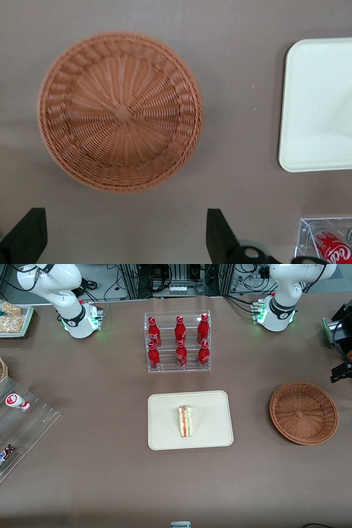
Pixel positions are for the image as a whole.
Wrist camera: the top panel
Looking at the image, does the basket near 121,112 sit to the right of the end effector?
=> No
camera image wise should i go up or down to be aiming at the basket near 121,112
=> In the picture, up.
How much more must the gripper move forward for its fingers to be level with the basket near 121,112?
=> Looks like 37.3cm.
